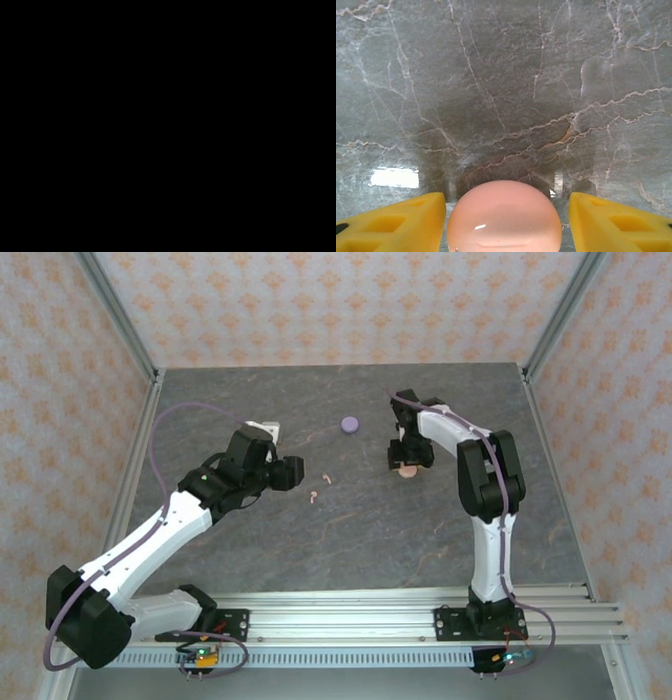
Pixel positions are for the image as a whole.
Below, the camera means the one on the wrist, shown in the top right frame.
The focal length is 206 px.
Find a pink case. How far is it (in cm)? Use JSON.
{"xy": [504, 221], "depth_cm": 7.6}
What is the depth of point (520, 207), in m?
0.076
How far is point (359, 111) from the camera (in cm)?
8.2
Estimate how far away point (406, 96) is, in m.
0.081
